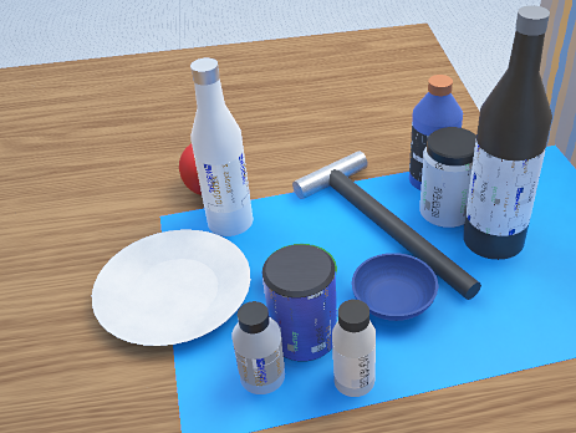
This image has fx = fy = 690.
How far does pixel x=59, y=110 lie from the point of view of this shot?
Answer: ~116.2 centimeters
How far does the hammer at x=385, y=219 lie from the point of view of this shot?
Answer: ~86.9 centimeters
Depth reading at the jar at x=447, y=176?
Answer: ~82.3 centimeters
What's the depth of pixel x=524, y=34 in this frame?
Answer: ~66.7 centimeters
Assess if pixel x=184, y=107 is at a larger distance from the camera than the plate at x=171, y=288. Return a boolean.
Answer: true
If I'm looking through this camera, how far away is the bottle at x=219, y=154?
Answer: ~81.5 centimeters
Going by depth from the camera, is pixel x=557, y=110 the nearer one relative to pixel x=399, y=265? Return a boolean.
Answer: false
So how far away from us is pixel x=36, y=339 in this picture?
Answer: ~79.5 centimeters
